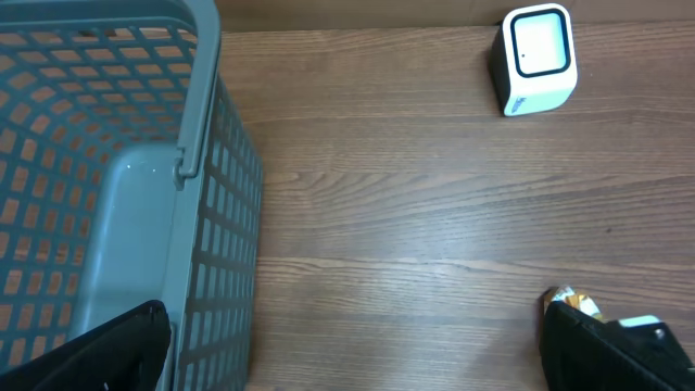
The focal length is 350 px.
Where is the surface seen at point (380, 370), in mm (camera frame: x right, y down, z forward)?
(38, 217, 439)

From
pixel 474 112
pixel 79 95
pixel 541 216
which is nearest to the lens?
pixel 79 95

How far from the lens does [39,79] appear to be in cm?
36.7

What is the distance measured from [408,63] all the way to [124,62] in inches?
15.40

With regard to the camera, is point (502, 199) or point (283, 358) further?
point (502, 199)

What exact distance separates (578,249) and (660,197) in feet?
0.457

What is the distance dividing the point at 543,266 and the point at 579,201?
10.7 cm

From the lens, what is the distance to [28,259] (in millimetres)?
388

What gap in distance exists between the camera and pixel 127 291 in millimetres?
479

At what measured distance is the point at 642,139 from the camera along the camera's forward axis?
49.8 centimetres

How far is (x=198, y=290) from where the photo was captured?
0.263 m

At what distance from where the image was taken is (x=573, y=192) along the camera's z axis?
0.484 metres

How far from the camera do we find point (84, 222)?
1.562ft

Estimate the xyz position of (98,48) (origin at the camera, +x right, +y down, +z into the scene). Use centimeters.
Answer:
(-23.9, -14.1, 33.0)

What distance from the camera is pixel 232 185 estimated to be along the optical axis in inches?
13.81

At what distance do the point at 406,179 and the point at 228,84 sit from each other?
1.083 feet

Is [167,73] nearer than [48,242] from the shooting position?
Yes
